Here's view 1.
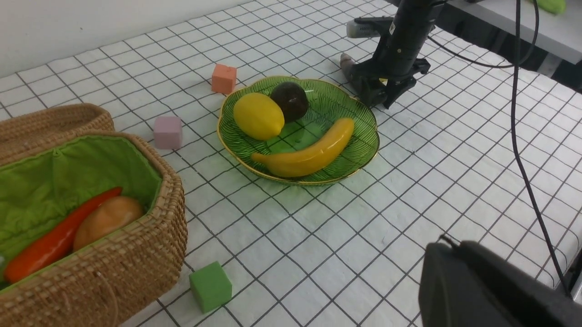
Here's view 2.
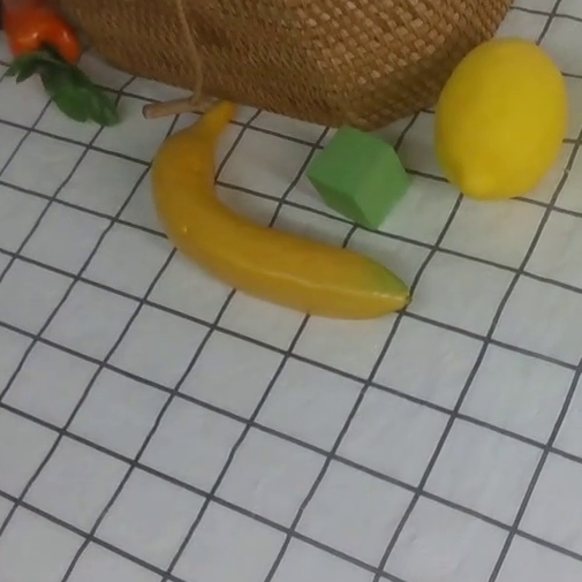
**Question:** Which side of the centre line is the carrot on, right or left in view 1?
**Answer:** left

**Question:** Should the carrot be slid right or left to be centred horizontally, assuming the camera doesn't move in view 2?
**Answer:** right

